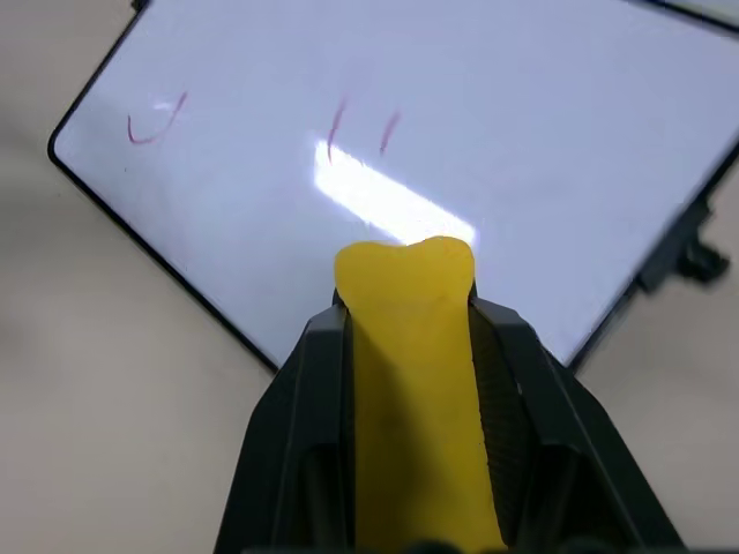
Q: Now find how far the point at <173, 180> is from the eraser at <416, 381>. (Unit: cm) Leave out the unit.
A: 17.9
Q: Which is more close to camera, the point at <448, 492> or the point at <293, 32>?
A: point at <448, 492>
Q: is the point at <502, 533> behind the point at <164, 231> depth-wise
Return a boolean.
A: false
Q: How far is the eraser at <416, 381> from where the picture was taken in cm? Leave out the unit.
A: 8.9
